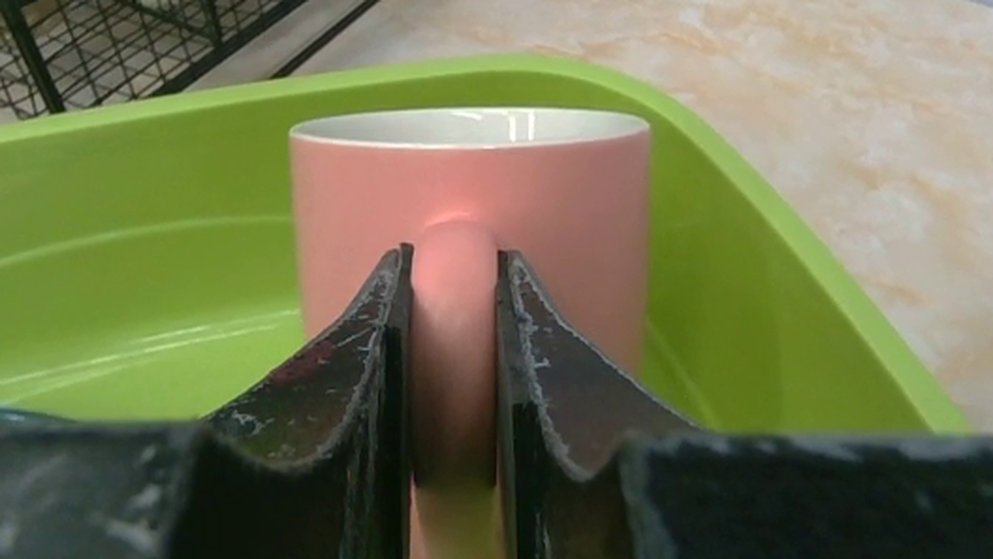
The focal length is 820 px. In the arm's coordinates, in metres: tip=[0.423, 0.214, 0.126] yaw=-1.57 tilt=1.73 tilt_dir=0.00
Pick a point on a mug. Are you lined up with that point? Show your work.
Mug: pixel (463, 181)
Spot straight below the gripper: (462, 272)
Offset right in the image: about 0.000 m
Offset up in the image: about 0.010 m
Image right, in the arm's axes = (cos(yaw), sin(yaw)) = (cos(-1.57), sin(-1.57)) = (0.001, -1.000)
Image up, in the arm's axes = (-sin(yaw), cos(yaw)) = (1.000, 0.001)
Move = offset right * image right + offset up * image up = 0.000 * (0.001, -1.000) + 0.010 * (1.000, 0.001) = (0.010, 0.000) m
New position = tip + move = (0.423, 0.214) + (0.010, 0.000) = (0.433, 0.214) m
Distance to move = sqrt(0.010^2 + 0.000^2) = 0.010 m
Lined up (within 0.02 m)? 0.010 < 0.02, so yes
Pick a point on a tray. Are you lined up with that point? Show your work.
Tray: pixel (32, 266)
Spot straight below the gripper: (462, 272)
Offset right in the image: about -0.130 m
Offset up in the image: about 0.063 m
Image right, in the arm's axes = (cos(yaw), sin(yaw)) = (cos(-1.57), sin(-1.57)) = (0.001, -1.000)
Image up, in the arm's axes = (-sin(yaw), cos(yaw)) = (1.000, 0.001)
Move = offset right * image right + offset up * image up = -0.130 * (0.001, -1.000) + 0.063 * (1.000, 0.001) = (0.063, 0.130) m
New position = tip + move = (0.423, 0.214) + (0.063, 0.130) = (0.486, 0.344) m
Distance to move = sqrt(0.063^2 + 0.130^2) = 0.144 m
Lined up (within 0.02 m)? 0.144 >= 0.02, so no
